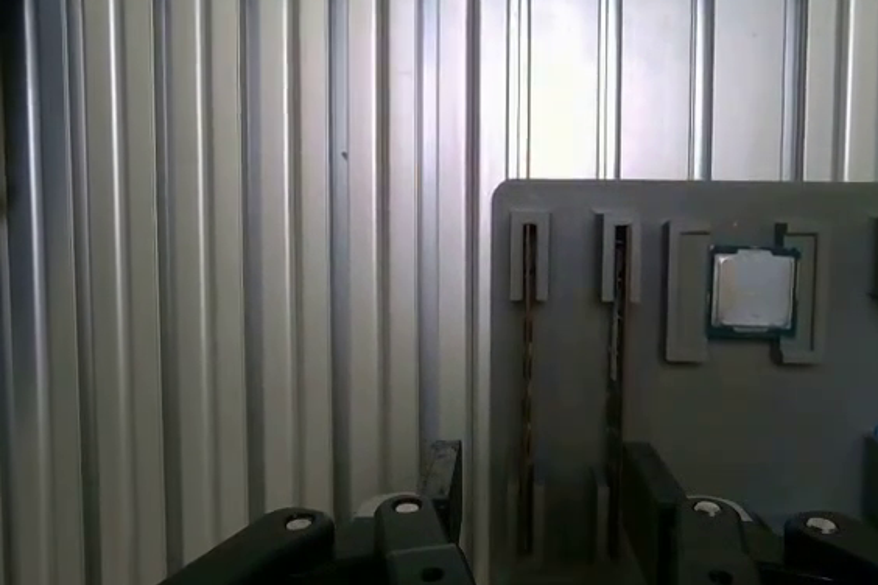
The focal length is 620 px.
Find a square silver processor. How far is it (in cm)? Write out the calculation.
Pixel: (752, 277)
Opposite edges: (753, 249), (753, 332)
Size in pixels = 332 - 249 = 83 px
Real size ≈ 3.3 cm
Depth = focal length · real size / size in pixels = 620 · 3.3 / 83 = 24.7 cm
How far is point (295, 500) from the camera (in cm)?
27.8
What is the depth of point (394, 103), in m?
0.268
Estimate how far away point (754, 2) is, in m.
0.259
